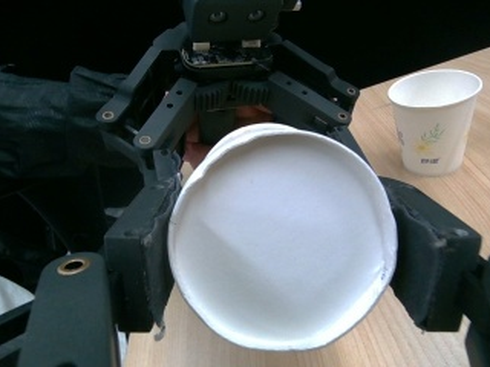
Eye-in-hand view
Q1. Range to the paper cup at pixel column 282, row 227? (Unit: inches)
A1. around 3.1 inches

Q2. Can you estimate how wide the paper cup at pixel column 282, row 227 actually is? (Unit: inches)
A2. around 2.1 inches

